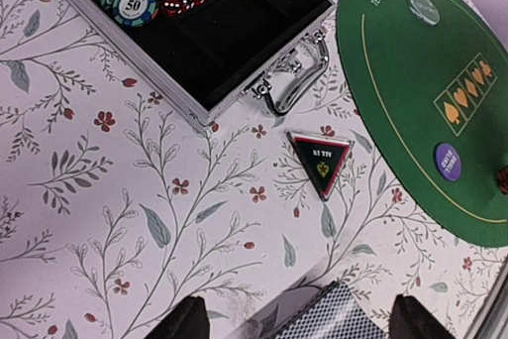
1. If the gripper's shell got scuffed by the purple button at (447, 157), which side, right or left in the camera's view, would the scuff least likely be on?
Left.
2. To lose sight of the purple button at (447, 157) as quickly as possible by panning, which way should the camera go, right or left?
Left.
